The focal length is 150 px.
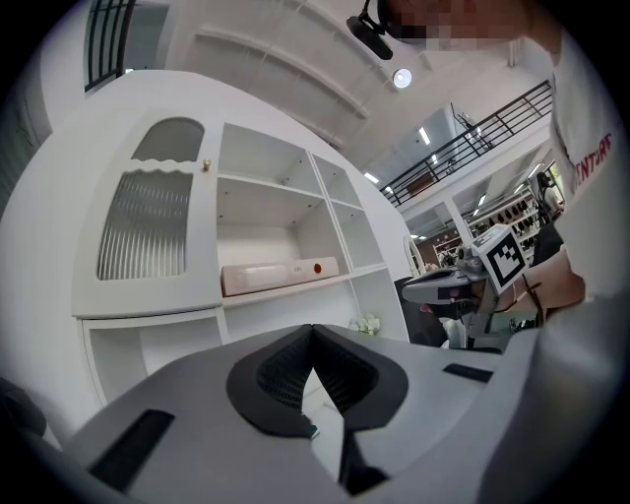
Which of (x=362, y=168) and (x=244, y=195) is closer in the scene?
(x=244, y=195)

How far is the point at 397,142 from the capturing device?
4.280 meters

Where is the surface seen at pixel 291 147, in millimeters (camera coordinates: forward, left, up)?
(592, 105, 482)

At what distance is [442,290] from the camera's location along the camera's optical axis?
168 millimetres

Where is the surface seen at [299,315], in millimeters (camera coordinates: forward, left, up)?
(573, 61, -256)

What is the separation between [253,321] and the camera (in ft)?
1.503

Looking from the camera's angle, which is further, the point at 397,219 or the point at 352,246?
the point at 397,219

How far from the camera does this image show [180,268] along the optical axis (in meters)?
0.205

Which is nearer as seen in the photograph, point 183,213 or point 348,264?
point 183,213

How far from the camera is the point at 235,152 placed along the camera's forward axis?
52.1 cm

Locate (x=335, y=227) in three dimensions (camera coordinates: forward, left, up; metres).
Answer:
(0.526, -0.073, 0.088)

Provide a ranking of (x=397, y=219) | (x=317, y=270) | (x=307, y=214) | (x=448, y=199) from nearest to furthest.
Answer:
1. (x=317, y=270)
2. (x=307, y=214)
3. (x=397, y=219)
4. (x=448, y=199)

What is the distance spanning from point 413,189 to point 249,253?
5.160 metres

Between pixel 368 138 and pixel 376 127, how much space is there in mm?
476

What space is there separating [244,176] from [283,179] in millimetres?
210

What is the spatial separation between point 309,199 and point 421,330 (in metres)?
1.177

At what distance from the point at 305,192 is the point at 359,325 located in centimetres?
65.0

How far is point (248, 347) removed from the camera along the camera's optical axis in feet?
0.237

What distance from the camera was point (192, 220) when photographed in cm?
23.8

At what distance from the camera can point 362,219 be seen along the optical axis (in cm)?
74.1

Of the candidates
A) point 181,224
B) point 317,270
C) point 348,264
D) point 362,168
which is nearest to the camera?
point 181,224

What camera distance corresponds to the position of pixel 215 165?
1.003 feet

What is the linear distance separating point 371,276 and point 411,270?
4.082ft
